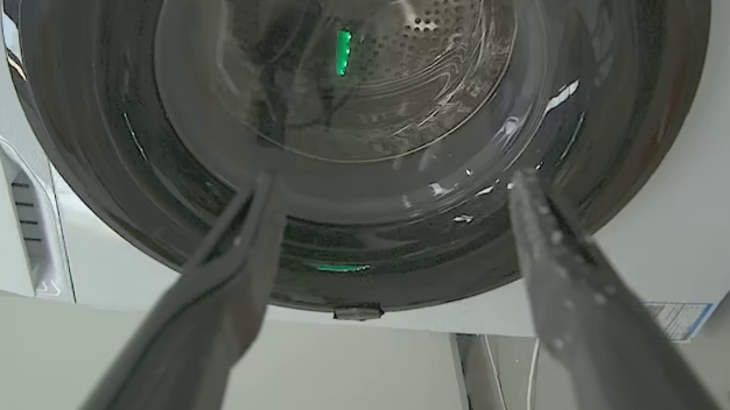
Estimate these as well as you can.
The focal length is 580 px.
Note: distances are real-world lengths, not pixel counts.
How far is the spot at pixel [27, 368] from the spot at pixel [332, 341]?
The spot at pixel [27, 368] and the spot at pixel [332, 341] are 713 mm apart.
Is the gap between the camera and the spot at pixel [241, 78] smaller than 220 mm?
No.
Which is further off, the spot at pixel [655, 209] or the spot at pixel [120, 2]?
Looking at the spot at pixel [655, 209] and the spot at pixel [120, 2], the one further back is the spot at pixel [655, 209].
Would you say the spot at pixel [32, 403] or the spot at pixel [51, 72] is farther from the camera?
Between the spot at pixel [32, 403] and the spot at pixel [51, 72], the one lying at greater depth is the spot at pixel [32, 403].
